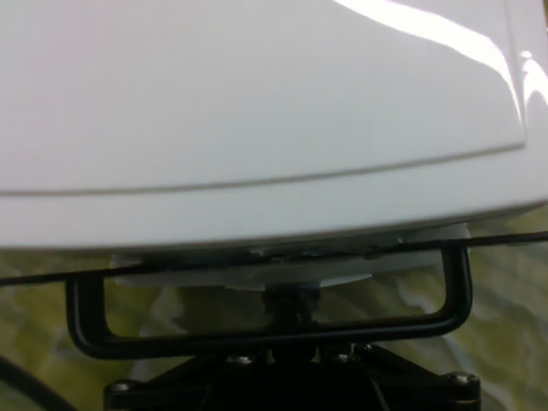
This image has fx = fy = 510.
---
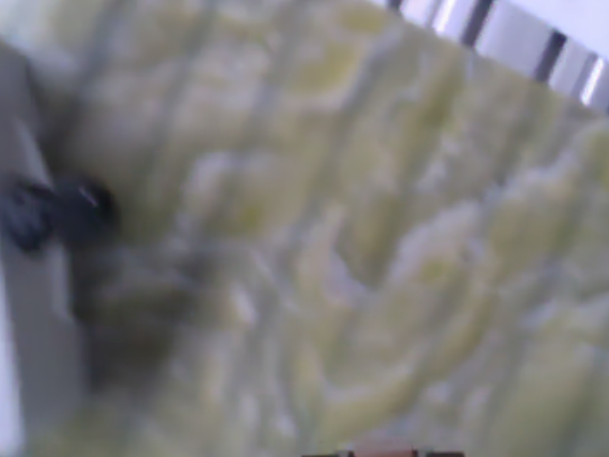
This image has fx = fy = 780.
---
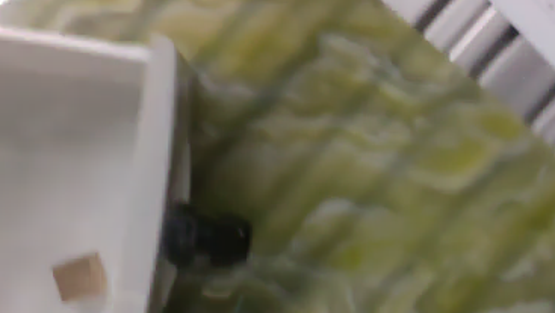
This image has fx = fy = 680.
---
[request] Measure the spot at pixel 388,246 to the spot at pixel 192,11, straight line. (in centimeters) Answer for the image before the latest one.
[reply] 14.5 cm
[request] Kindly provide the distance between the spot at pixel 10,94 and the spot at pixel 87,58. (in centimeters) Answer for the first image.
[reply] 2.4 cm
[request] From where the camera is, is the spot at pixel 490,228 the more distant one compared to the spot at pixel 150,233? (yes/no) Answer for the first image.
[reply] yes
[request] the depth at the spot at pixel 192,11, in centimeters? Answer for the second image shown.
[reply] 38.3 cm
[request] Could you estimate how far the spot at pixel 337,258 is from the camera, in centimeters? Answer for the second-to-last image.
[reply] 37.7 cm
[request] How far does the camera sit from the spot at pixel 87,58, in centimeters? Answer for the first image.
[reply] 14.9 cm
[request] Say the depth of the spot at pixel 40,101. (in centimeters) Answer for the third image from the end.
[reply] 14.9 cm
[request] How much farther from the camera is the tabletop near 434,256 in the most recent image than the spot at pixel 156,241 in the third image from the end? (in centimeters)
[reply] 23.1 cm
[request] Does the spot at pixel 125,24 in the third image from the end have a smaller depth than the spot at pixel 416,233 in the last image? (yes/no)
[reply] yes
